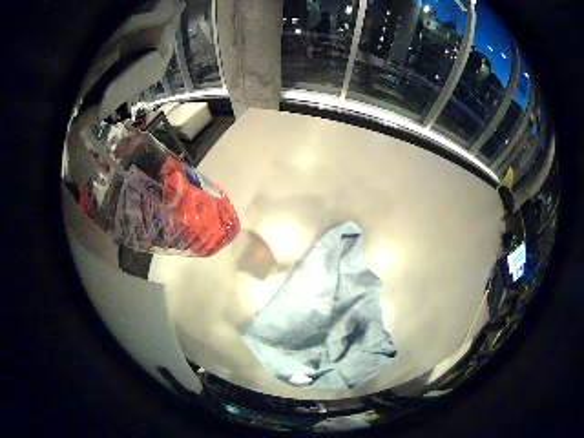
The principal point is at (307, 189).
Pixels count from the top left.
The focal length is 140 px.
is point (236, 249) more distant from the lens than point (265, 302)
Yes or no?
Yes.

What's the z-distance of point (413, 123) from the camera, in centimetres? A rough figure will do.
148

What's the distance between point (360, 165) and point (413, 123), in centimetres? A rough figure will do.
177

